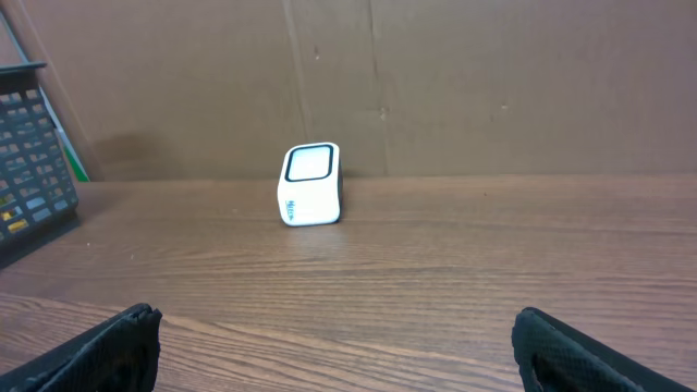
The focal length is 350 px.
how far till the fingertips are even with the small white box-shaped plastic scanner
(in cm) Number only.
42.1
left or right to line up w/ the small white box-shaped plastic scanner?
left
